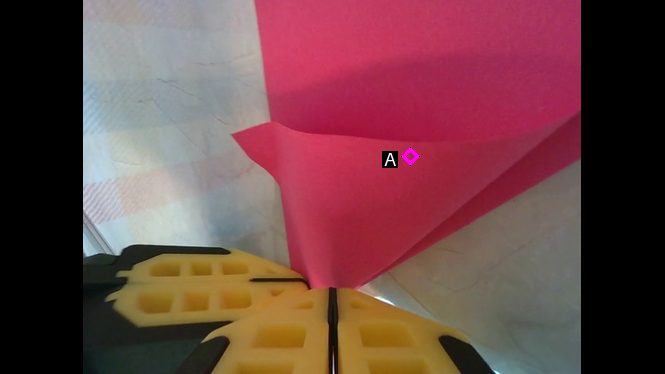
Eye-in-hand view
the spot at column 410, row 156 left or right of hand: right
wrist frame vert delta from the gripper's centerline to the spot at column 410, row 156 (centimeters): 4.7 up
